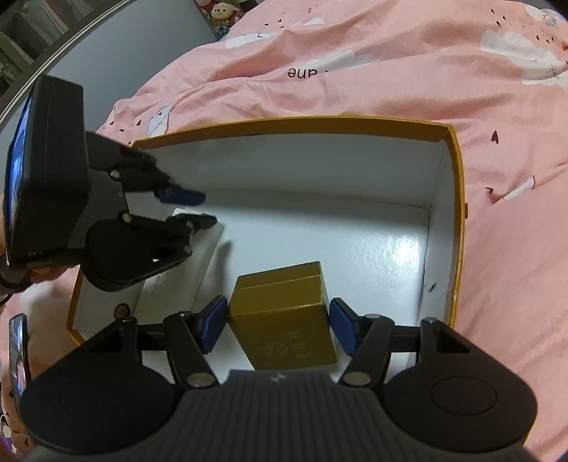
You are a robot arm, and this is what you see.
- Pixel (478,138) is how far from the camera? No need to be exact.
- 21cm.
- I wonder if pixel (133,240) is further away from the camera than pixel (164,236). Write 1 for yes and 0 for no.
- 0
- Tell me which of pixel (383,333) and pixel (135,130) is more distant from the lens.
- Pixel (135,130).
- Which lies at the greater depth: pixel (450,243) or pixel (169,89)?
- Pixel (169,89).
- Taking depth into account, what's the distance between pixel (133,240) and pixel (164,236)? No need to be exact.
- 3cm.
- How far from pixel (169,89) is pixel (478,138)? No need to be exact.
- 50cm.
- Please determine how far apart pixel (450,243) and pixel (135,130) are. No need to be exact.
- 51cm.
